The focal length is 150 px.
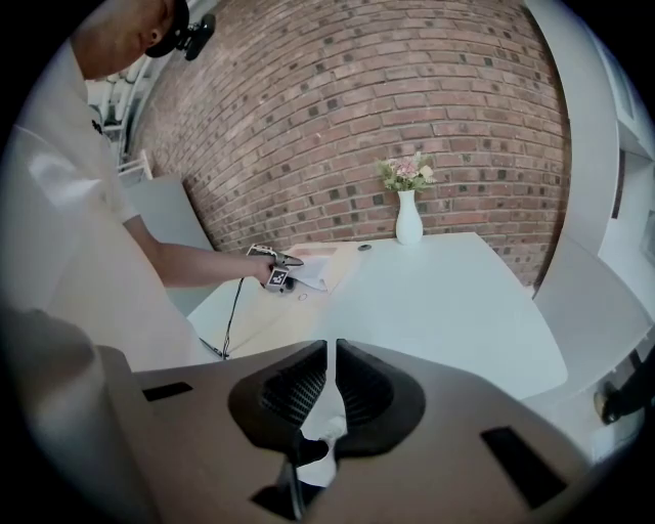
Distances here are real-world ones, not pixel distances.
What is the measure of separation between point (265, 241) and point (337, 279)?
67.3 cm

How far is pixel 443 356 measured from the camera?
0.237m

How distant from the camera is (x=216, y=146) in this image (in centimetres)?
70.5

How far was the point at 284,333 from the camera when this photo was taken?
0.403 m

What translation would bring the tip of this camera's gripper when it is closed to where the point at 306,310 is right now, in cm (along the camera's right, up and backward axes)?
(-6.1, -9.6, -35.1)

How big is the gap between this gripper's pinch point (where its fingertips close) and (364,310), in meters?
0.321

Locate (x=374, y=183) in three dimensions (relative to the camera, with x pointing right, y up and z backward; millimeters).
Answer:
(197, 340, -621)

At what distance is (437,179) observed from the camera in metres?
0.524

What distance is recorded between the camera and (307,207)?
30.50 inches

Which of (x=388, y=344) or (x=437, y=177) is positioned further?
(x=437, y=177)

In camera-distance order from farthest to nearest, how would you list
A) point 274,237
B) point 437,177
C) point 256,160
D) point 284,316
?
point 274,237, point 256,160, point 437,177, point 284,316

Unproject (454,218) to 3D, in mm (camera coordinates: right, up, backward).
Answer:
(571, 196, -577)

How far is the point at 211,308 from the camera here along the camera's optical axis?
0.631 meters

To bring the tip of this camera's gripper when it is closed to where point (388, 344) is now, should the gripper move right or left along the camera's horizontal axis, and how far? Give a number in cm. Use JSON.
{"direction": "right", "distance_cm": 13.6}

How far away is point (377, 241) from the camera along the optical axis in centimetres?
72.6

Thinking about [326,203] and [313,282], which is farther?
[326,203]

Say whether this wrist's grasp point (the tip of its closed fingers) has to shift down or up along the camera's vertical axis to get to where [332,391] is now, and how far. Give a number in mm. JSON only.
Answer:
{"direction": "down", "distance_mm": 195}

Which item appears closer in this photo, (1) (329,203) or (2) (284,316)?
(2) (284,316)

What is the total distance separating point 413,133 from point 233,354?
99.0cm

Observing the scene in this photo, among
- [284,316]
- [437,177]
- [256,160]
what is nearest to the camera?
[284,316]

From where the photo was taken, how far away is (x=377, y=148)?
539 mm

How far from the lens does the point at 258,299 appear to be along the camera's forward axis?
58.4cm

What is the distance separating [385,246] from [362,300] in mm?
329

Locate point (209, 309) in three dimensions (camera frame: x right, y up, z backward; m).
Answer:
(-0.581, -0.233, -0.630)

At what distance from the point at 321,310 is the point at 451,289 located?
14.75 inches

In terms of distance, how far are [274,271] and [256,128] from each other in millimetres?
761

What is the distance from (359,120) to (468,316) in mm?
761
